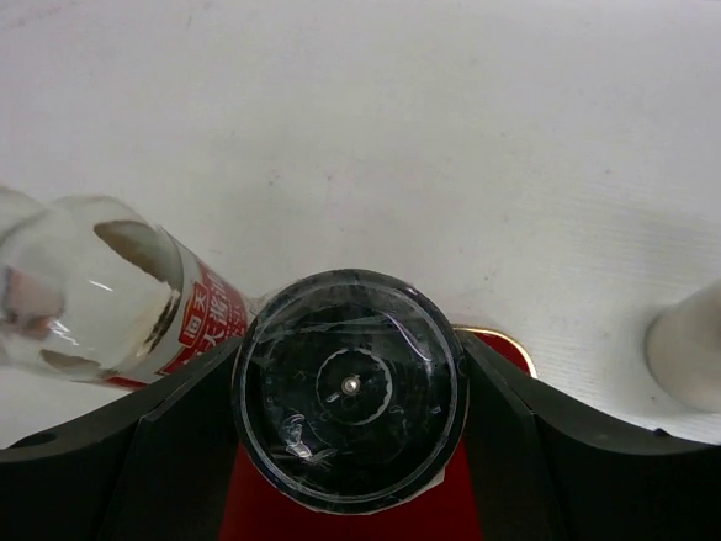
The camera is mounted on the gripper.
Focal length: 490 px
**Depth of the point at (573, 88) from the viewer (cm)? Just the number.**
35.9

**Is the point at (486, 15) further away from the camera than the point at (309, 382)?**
yes

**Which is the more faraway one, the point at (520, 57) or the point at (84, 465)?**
point at (520, 57)

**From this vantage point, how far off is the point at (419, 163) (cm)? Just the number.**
35.5

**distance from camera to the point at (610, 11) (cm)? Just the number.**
37.8

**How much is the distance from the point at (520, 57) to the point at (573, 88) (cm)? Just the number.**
4.8

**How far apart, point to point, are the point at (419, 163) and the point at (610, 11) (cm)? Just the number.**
19.9

